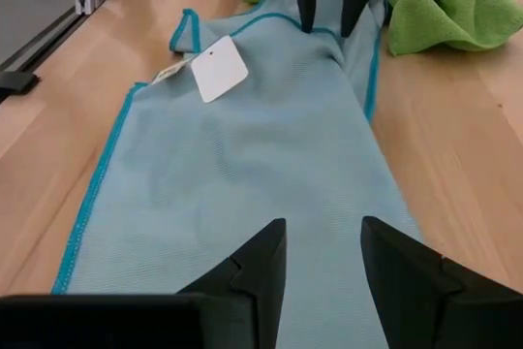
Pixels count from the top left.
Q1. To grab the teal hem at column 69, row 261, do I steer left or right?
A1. Left.

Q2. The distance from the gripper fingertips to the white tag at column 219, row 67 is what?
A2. About 15.5cm.

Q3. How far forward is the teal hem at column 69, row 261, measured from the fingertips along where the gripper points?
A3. About 4.9cm.

